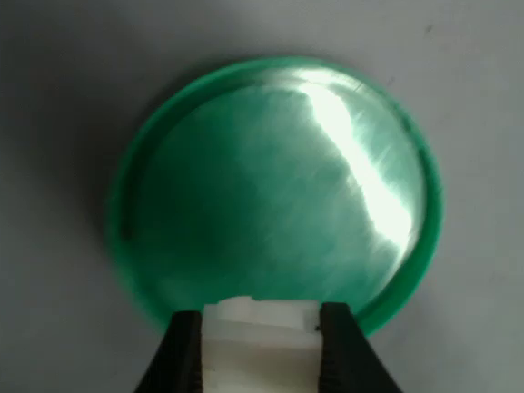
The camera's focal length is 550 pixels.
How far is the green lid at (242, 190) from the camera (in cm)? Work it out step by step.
Physical span ≈ 8.6 cm
Opposite edges: (113, 184), (442, 201)
Span in the image = sqrt((442 - 113)^2 + (201 - 184)^2) = 329 px
Distance = focal length * physical span / span in the image = 550 * 8.6 / 329 = 14.4 cm
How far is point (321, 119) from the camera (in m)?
0.138
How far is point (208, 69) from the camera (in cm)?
13.4
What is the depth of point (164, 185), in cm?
14.4
